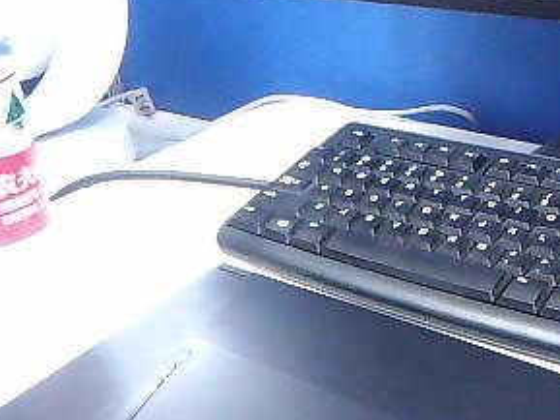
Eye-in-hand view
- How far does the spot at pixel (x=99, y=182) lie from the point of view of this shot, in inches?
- I'd say 26.2 in.
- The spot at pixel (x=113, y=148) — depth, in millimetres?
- I'd say 760 mm.
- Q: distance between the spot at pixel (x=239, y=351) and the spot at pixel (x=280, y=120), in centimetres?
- About 35.3 cm.
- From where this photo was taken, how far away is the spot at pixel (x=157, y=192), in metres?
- Close to 0.639 m.
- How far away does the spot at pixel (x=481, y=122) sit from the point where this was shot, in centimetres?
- About 69.1 cm from the camera.
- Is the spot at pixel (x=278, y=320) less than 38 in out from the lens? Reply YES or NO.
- YES
